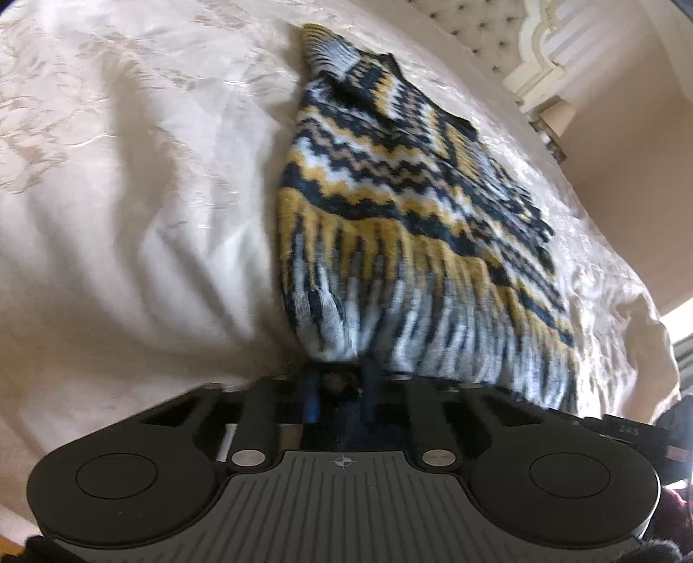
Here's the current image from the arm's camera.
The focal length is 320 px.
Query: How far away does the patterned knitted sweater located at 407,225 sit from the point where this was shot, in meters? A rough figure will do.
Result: 0.18 m.
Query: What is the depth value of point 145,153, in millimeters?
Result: 112 mm.
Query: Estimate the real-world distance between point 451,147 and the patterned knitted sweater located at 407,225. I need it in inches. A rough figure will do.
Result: 8 in.
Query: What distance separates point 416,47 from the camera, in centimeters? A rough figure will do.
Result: 74 cm.
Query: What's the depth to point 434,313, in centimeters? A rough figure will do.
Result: 16 cm.
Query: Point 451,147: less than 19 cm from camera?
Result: Nope.
